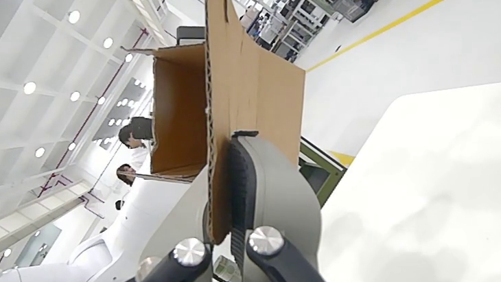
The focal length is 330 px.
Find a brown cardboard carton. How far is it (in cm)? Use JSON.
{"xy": [223, 87], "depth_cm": 11.6}
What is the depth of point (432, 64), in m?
1.782
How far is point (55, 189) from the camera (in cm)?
617.2
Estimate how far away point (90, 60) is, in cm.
570.7
